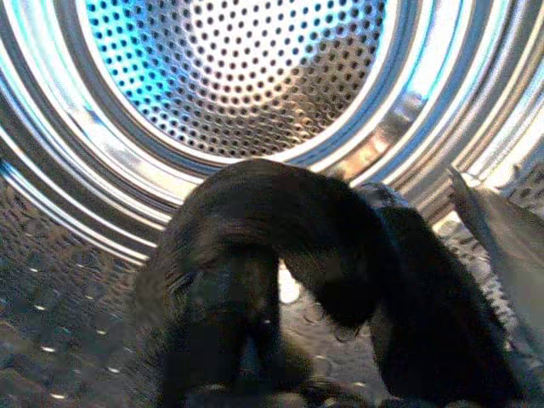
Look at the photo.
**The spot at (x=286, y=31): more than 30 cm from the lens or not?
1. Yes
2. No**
1. Yes

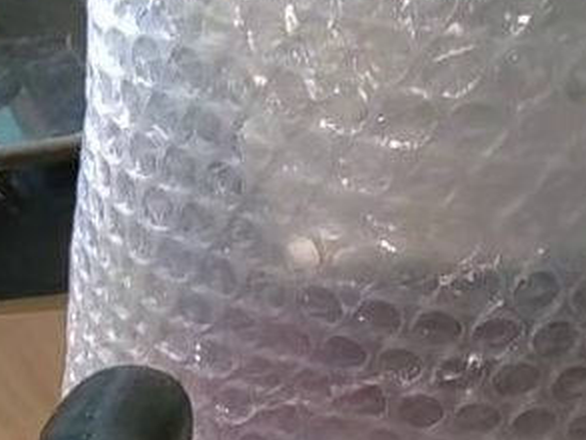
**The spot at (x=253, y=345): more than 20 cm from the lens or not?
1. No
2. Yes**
1. No

